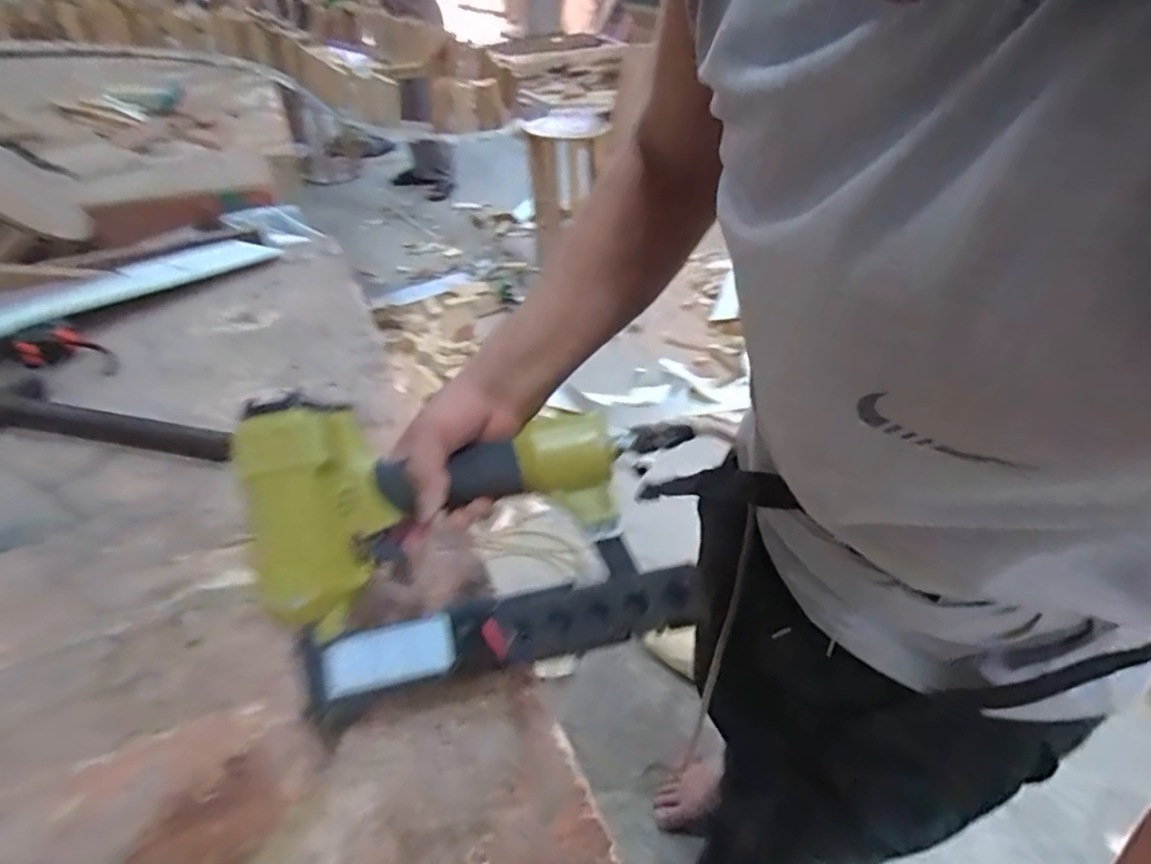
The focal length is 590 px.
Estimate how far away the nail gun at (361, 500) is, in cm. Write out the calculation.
Edge pixels: (251, 565), (691, 565)
Physical size ≈ 33.5 cm
Apparent size = 691 − 251 = 440 px
Distance = focal length × physical size / apparent size = 590 × 33.5 / 440 = 44.9 cm
